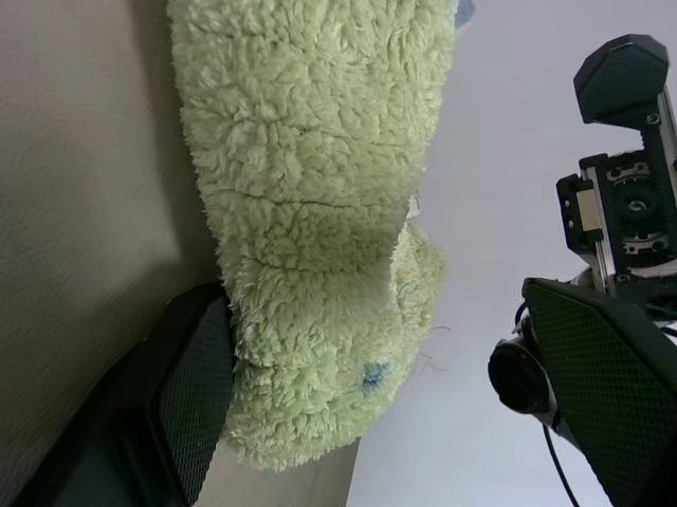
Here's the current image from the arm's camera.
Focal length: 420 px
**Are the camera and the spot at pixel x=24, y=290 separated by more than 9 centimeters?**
nope

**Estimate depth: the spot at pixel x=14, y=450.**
2.4 inches

